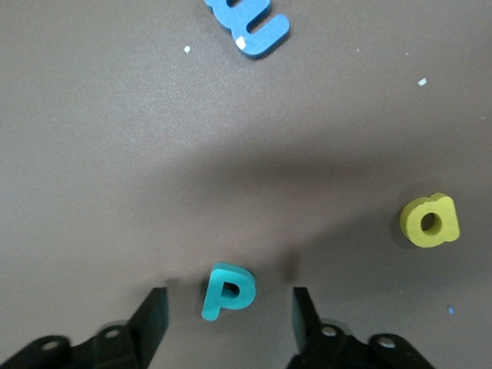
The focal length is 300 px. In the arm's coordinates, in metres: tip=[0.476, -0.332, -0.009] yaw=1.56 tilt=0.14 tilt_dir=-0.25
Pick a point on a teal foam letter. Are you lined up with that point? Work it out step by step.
Teal foam letter: pixel (229, 290)
Going straight down, the gripper lands at: (229, 300)
Offset right in the image: about 0.001 m
Offset up in the image: about 0.009 m
Image right, in the arm's axes = (cos(yaw), sin(yaw)) = (cos(1.56), sin(1.56)) = (0.011, 1.000)
Image up, in the arm's axes = (-sin(yaw), cos(yaw)) = (-1.000, 0.011)
Move = offset right * image right + offset up * image up = 0.001 * (0.011, 1.000) + 0.009 * (-1.000, 0.011) = (-0.009, 0.001) m
New position = tip + move = (0.476, -0.332) + (-0.009, 0.001) = (0.467, -0.331) m
Length of the move = sqrt((-0.009)^2 + 0.001^2) = 0.009 m
Lined up (within 0.02 m)? 0.009 < 0.02, so yes
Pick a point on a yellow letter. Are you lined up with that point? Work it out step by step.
Yellow letter: pixel (430, 221)
Going straight down, the gripper lands at: (229, 300)
Offset right in the image: about 0.105 m
Offset up in the image: about 0.045 m
Image right, in the arm's axes = (cos(yaw), sin(yaw)) = (cos(1.56), sin(1.56)) = (0.011, 1.000)
Image up, in the arm's axes = (-sin(yaw), cos(yaw)) = (-1.000, 0.011)
Move = offset right * image right + offset up * image up = 0.105 * (0.011, 1.000) + 0.045 * (-1.000, 0.011) = (-0.044, 0.105) m
New position = tip + move = (0.476, -0.332) + (-0.044, 0.105) = (0.432, -0.227) m
Length of the move = sqrt((-0.044)^2 + 0.105^2) = 0.114 m
Lined up (within 0.02 m)? 0.114 >= 0.02, so no
